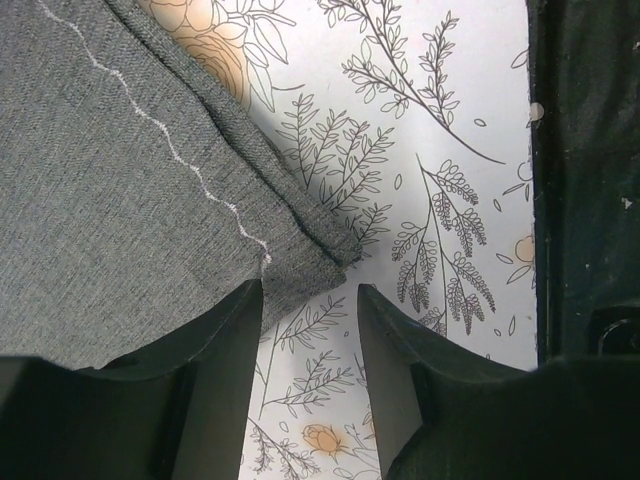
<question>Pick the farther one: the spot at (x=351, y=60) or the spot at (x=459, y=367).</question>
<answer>The spot at (x=351, y=60).</answer>
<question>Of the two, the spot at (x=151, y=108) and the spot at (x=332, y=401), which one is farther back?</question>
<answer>The spot at (x=332, y=401).</answer>
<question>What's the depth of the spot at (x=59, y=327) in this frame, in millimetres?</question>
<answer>200 millimeters.</answer>
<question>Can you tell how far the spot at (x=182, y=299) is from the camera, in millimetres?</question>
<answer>177 millimeters.</answer>
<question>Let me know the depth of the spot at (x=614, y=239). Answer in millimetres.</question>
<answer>138 millimeters.</answer>
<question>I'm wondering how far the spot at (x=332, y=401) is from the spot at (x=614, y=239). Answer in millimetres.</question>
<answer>134 millimeters.</answer>
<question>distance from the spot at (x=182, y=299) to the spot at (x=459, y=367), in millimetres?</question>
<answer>136 millimeters.</answer>
